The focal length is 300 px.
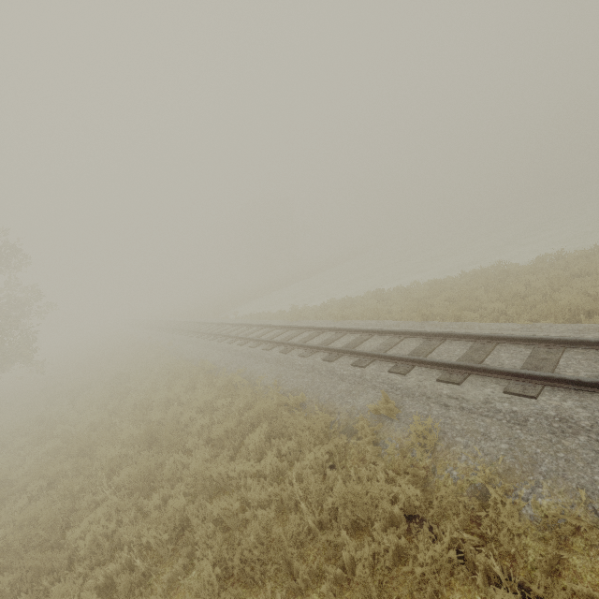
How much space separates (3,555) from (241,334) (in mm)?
11043

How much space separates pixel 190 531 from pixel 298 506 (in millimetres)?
1977

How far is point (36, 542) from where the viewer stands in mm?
5547

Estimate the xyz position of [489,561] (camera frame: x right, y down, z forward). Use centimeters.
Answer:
(211, 292, 334)

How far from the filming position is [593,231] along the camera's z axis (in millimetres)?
20453

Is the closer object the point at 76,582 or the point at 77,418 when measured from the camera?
the point at 76,582

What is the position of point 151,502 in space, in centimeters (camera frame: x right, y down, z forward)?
(-287, 392, 580)

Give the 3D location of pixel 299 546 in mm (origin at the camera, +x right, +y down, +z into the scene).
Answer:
(6, 3413, 4145)

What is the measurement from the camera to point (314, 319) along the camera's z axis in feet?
51.6

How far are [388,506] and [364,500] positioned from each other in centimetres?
35

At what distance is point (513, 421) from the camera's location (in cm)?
478

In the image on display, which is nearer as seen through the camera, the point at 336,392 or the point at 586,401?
the point at 586,401

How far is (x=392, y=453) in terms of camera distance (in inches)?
207

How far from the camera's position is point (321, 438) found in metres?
6.17

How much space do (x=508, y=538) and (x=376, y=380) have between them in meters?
3.79

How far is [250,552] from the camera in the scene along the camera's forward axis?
13.4 feet

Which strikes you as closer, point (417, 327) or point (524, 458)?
point (524, 458)

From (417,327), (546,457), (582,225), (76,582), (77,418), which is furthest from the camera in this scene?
(582,225)

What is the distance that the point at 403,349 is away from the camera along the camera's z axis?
826 cm

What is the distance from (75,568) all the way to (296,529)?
413 centimetres

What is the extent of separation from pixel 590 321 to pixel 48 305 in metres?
29.1

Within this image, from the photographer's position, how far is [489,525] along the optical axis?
3.70 m

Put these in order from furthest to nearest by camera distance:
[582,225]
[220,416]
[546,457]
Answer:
[582,225], [220,416], [546,457]
